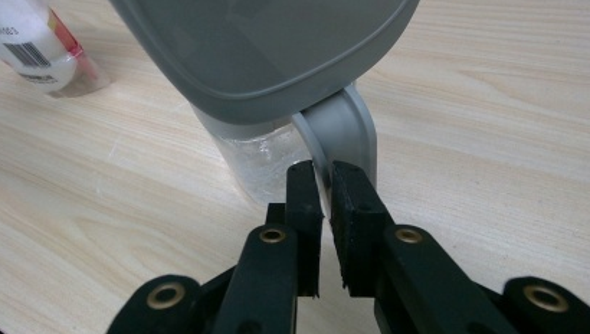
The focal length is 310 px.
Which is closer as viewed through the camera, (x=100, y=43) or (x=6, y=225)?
(x=6, y=225)

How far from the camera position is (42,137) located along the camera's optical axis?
251 millimetres

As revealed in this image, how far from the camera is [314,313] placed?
152 millimetres

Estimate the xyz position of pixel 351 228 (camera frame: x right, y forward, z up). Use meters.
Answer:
(0.014, 0.077, -0.015)

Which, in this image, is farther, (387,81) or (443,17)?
(443,17)

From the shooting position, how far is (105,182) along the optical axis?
21.6 cm

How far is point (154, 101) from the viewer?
25.4cm

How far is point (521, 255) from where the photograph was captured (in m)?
0.152

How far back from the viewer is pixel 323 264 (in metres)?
0.164

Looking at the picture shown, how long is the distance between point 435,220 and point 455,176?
31 mm

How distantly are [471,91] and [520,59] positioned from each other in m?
0.047

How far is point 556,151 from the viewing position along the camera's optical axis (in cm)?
17.7

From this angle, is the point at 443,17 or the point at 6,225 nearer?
the point at 6,225

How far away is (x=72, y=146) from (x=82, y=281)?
0.113m

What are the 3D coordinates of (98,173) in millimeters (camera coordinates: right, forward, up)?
(-140, 222, -5)

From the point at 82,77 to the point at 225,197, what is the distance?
17.4cm

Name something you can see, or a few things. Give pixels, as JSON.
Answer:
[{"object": "grey hinge strap", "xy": [347, 131]}, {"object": "lid", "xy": [265, 45]}]

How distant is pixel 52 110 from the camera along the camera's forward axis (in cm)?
26.9
